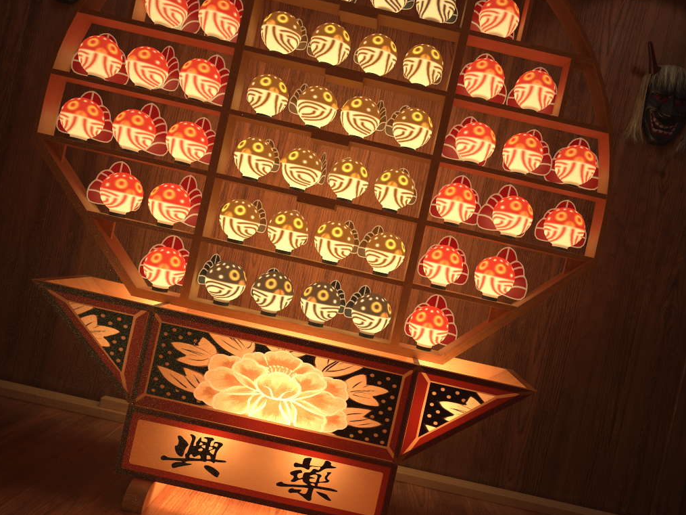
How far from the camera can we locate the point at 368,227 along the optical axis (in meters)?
2.65

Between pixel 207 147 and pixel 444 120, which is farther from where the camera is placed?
pixel 207 147

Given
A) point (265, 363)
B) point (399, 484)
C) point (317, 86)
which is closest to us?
point (265, 363)

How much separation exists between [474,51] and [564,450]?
182 cm

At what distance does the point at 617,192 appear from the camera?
102 inches

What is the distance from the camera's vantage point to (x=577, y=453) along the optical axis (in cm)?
261

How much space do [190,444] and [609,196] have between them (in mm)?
1606

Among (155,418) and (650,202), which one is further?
(650,202)

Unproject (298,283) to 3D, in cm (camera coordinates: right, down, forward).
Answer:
(-20, 12, 267)

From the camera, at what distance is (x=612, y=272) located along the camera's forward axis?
8.50 ft

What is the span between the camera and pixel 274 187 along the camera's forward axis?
204cm

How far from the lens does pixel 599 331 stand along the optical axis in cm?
260

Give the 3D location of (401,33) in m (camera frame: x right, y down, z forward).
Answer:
(0.26, -0.99, 2.63)

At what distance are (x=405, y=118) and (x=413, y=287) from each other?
57 cm

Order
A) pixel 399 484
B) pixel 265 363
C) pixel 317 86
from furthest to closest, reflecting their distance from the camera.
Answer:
1. pixel 399 484
2. pixel 317 86
3. pixel 265 363

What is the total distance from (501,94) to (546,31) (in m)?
0.72

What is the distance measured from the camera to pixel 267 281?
204 centimetres

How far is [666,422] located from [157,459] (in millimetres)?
2137

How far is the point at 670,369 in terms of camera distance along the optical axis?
2.58 m

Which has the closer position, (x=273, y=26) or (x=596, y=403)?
(x=273, y=26)

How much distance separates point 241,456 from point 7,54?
81.5 inches

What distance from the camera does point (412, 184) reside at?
204cm

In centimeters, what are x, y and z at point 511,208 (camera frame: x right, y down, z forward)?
(57, -16, 199)
